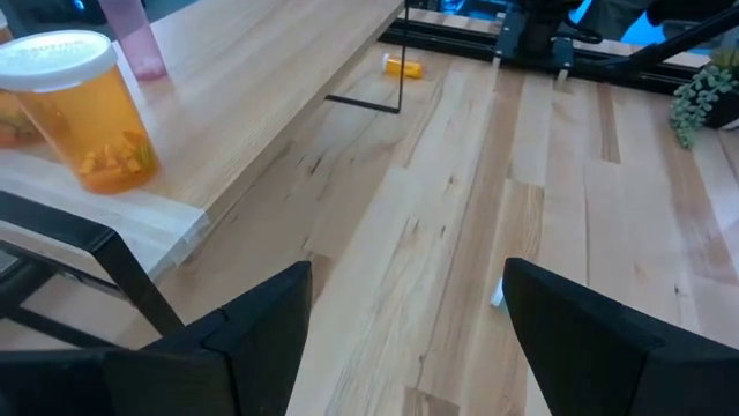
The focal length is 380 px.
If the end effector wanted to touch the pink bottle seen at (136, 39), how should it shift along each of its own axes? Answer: 0.172 m left, 0.079 m up, 0.181 m forward
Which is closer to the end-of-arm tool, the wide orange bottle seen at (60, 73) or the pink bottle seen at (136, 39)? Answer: wide orange bottle
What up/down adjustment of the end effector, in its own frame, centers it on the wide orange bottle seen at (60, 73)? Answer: 0.057 m up
